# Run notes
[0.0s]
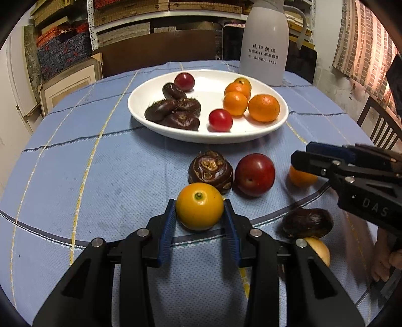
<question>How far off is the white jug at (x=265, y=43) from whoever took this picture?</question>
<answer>273 millimeters</answer>
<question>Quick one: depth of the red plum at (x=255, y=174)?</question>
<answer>126 millimeters</answer>
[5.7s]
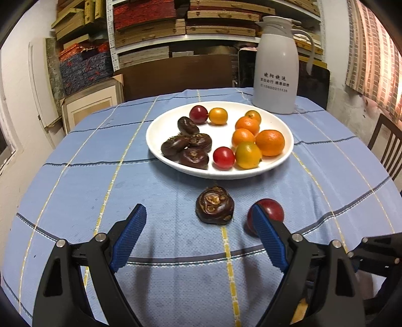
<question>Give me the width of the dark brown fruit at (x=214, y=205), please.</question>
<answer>40 millimeters</answer>
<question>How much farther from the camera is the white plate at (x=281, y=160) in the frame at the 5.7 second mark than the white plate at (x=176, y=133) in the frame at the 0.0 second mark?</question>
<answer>28 millimeters</answer>
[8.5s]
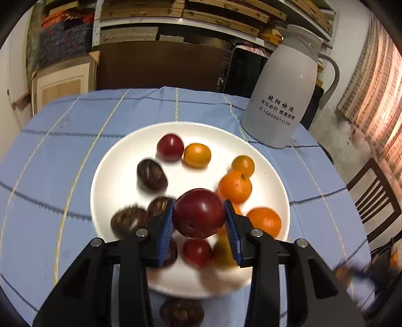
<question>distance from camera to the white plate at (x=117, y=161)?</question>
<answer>189 millimeters</answer>
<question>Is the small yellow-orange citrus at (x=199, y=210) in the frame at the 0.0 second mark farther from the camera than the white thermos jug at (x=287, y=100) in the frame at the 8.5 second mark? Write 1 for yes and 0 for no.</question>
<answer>0</answer>
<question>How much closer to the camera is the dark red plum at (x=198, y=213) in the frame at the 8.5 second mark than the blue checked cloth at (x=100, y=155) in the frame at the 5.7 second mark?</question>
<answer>175 millimeters</answer>
